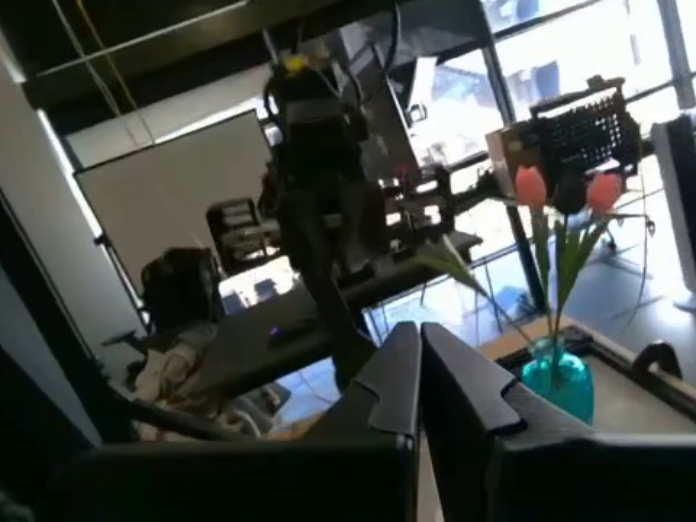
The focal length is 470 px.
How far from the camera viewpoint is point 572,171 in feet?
7.170

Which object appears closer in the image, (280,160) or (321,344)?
(280,160)

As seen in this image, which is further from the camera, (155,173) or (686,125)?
(155,173)

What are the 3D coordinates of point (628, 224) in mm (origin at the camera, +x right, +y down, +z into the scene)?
(2034, -267, 3251)

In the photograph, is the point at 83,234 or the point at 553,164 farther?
the point at 83,234

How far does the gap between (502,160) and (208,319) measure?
63.28 inches

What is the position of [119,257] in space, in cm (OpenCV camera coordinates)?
(-142.9, -2.2, 306.4)

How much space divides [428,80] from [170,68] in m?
1.778

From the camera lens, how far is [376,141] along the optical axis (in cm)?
121.7

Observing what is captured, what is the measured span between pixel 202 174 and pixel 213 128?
0.303m

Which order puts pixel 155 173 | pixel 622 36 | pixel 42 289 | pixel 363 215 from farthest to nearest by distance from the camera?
pixel 622 36 > pixel 155 173 > pixel 42 289 > pixel 363 215

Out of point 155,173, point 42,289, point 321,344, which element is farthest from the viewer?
point 155,173

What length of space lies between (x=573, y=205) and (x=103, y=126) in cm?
354.0

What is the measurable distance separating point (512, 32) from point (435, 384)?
4.054 meters

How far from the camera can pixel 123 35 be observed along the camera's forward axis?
322.6cm

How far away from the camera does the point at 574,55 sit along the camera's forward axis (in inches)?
140.95

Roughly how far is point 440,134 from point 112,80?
7.679 ft

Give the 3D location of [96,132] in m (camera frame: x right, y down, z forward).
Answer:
(-1.724, -0.883, 3.355)

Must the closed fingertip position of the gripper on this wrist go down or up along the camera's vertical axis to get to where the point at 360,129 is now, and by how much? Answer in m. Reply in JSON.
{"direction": "up", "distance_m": 0.117}

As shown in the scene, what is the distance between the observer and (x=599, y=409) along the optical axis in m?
0.618

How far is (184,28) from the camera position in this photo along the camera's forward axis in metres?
3.243

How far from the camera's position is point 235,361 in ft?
3.887

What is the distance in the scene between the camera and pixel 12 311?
2.933 metres

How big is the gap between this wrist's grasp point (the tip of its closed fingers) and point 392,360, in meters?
0.028

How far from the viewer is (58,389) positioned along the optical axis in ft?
9.368

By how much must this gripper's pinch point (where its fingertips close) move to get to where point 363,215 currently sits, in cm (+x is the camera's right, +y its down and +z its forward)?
(-0.7, -5.1, 22.7)

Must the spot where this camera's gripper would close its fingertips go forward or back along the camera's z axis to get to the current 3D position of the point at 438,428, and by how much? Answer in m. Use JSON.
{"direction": "back", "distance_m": 0.024}
